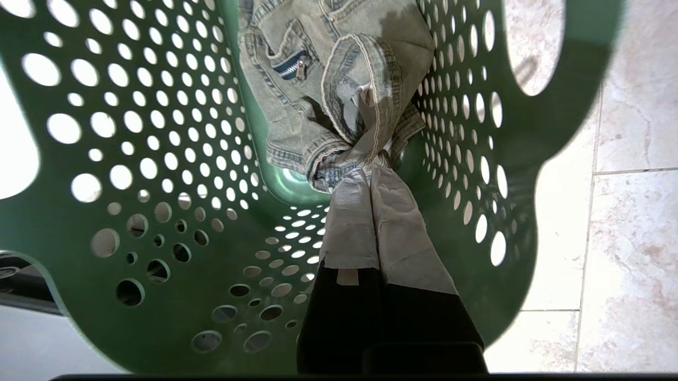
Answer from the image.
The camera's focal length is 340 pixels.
Estimate how far point <334, 150> lies from point <25, 243> in the physical scene.
A: 8 centimeters B: 4 centimeters C: 15 centimeters D: 28 centimeters
Answer:
D
Do you think point <65, 294> or point <594, 175> is closer to the camera?
A: point <65, 294> B: point <594, 175>
Answer:
A
Based on this photo, what's the distance between point <65, 294> and point <573, 261>?
A: 32 centimeters B: 58 centimeters
Answer:
B
Straight-line distance, point <594, 175> to point <15, 268>?
A: 47 centimeters B: 70 centimeters C: 106 centimeters D: 159 centimeters
Answer:
B
How much distance separates the camera from point <334, 150>?
A: 40 centimeters B: 18 centimeters C: 61 centimeters D: 27 centimeters
Answer:
A
Let me know the depth of point <573, 261>.
A: 26 centimeters B: 48 centimeters C: 89 centimeters D: 165 centimeters
Answer:
B
Could you check which is nearer to the camera, point <623, 318> or point <15, 268>?
A: point <15, 268> B: point <623, 318>
Answer:
A
